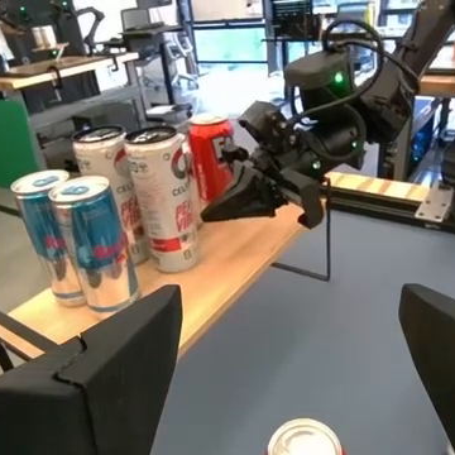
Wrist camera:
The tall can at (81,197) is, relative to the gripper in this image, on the left.
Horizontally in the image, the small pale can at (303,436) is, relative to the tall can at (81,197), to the right.
